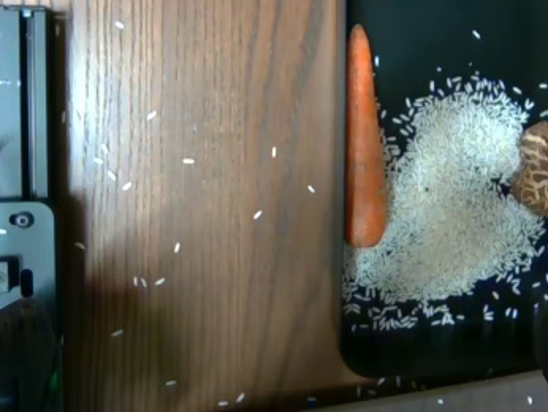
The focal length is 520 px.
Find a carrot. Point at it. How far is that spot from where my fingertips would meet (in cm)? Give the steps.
Where the fingertips would meet: at (290, 324), depth ≈ 9.5 cm
Carrot: at (366, 183), depth ≈ 30.9 cm
Forward = object depth − fingertip depth = 30.9 − 9.5 = 21.4 cm
Right of the fingertips ≈ 4.3 cm
Down from the fingertips ≈ -0.9 cm
Distance = √(forward² + right² + down²) = √(21.4² + 4.3² + (-0.9)²) = 21.8 cm
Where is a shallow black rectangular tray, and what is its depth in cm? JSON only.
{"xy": [539, 0], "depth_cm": 35.1}
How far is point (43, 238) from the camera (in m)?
0.271
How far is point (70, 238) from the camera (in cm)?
30.3
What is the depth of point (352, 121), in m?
0.310
